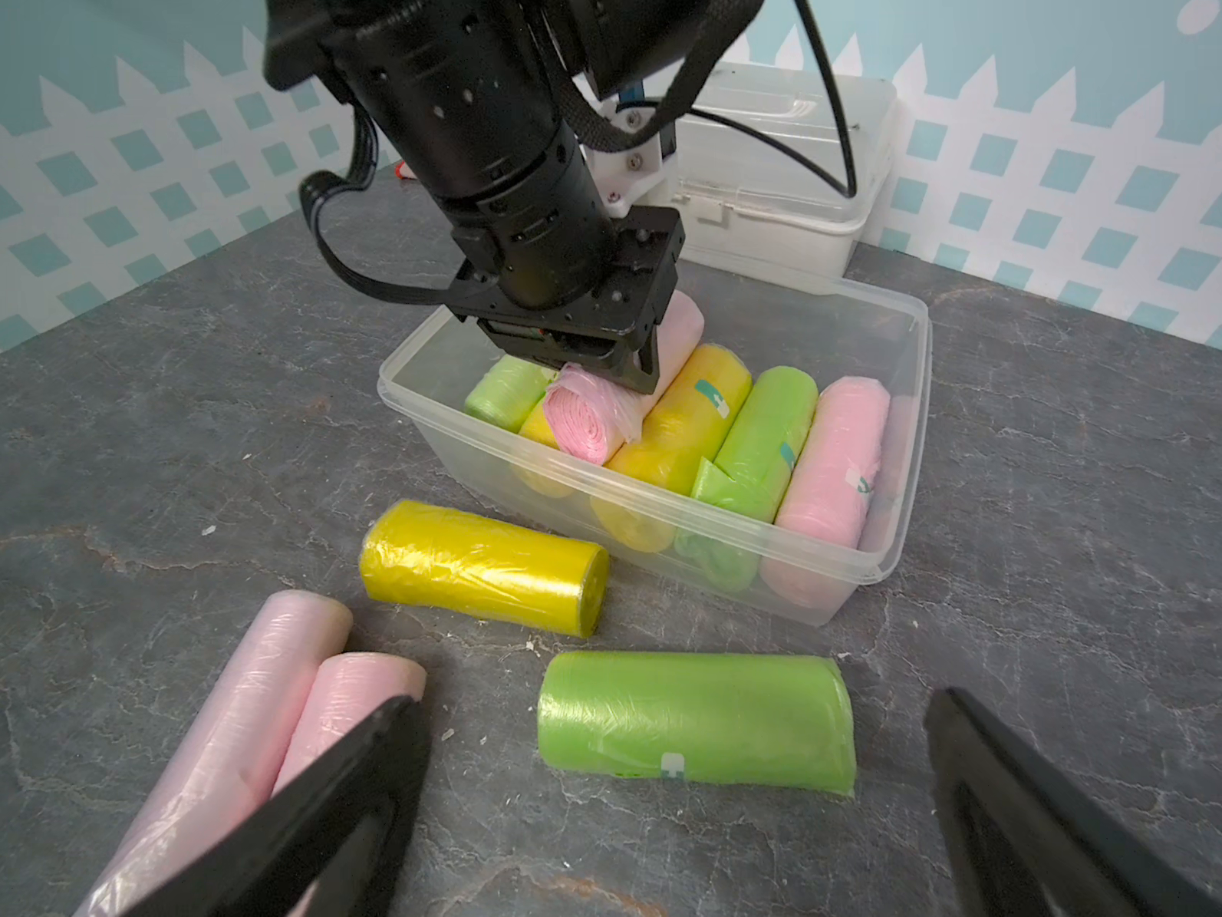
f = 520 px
Starting a slow downward pan at the top of the picture, which would a viewer see before the other: the pink roll at (593, 410) or the green roll at (639, 714)?
=> the pink roll
If this photo were flipped upside down, would the pink roll at (593, 410) appear above the green roll at (639, 714)?
=> no
Nudge the yellow roll at (439, 557) a little leftward in the picture: are the green roll at (639, 714) and the yellow roll at (439, 557) then closer together or further apart?
=> further apart
Passing an item from the spot of the green roll at (639, 714) to the spot of the yellow roll at (439, 557), which image direction does it move: left or right?
=> left
